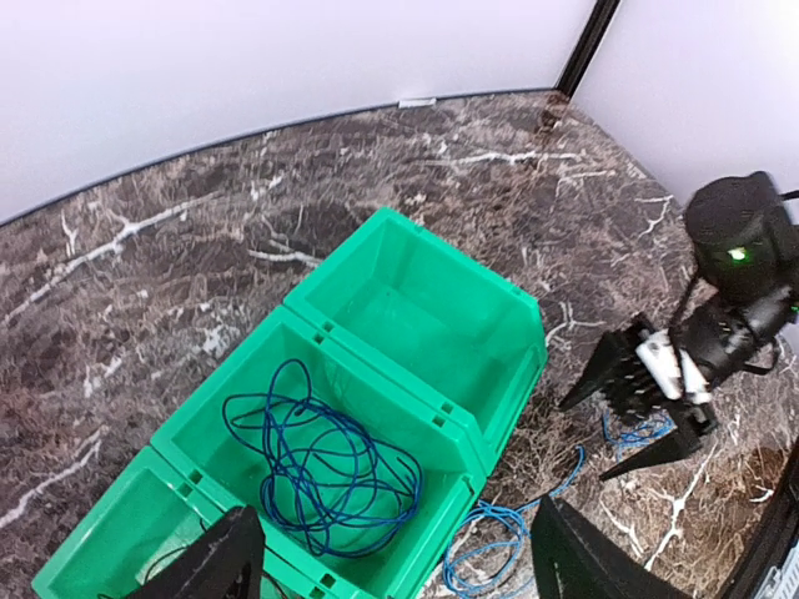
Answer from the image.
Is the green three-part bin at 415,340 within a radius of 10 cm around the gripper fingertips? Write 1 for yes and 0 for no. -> 0
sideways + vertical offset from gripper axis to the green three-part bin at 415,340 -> 1.8 cm right and 9.0 cm down
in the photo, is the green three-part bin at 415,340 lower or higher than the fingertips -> higher
